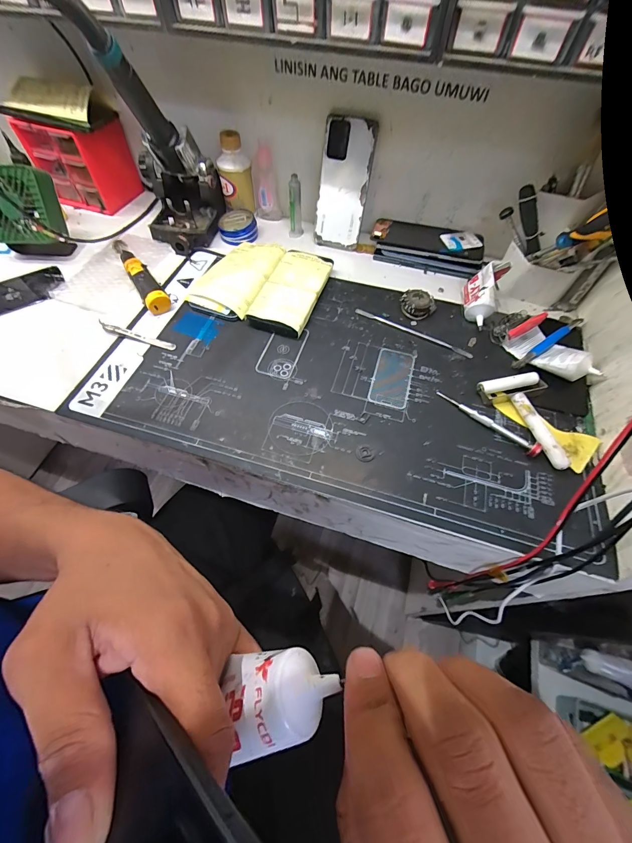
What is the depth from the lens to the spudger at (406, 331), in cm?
46.5
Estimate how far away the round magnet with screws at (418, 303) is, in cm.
47.8
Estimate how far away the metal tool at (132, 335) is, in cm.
44.3
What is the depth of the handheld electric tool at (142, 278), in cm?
49.2
